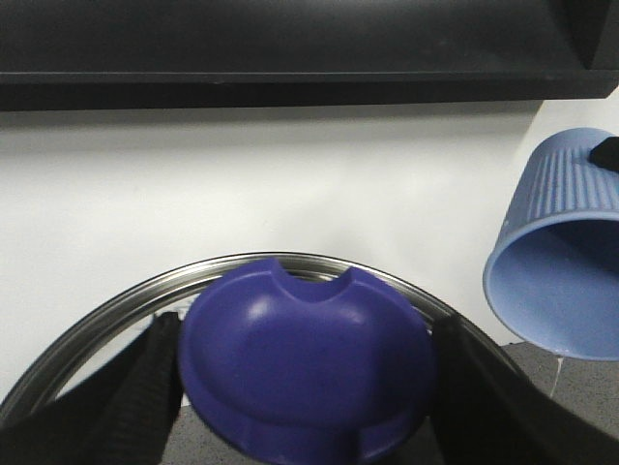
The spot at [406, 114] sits 0.413 m from the camera.
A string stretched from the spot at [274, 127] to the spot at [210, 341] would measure 0.285 m.
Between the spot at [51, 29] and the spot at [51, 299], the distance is 0.211 m.
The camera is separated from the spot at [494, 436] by 0.087 m.
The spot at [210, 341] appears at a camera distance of 0.114 m.
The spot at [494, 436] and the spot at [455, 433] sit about 0.018 m from each other.
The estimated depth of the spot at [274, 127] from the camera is 0.381 m.
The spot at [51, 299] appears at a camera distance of 0.379 m.
